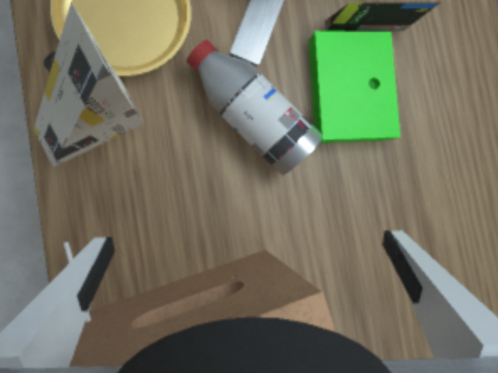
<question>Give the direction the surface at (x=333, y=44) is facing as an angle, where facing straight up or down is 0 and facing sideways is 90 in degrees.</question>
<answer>0</answer>
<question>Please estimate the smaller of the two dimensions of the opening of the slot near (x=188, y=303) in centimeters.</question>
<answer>4</answer>
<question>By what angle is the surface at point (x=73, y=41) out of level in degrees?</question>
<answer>61</answer>
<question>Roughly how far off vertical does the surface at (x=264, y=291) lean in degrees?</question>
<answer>0</answer>
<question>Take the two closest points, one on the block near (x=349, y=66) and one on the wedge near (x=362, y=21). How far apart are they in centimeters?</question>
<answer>1</answer>
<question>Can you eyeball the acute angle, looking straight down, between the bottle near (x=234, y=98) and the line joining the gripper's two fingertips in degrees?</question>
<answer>46</answer>
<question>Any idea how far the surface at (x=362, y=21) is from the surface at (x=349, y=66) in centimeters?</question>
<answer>5</answer>
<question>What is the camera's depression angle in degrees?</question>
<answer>81</answer>
